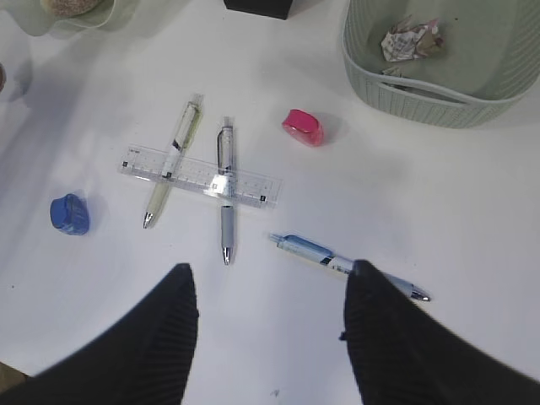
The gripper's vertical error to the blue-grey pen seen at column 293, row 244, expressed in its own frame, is 5.2 inches down.
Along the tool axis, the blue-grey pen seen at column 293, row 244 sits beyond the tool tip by 8.8 inches.
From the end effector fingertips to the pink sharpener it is 10.7 inches.
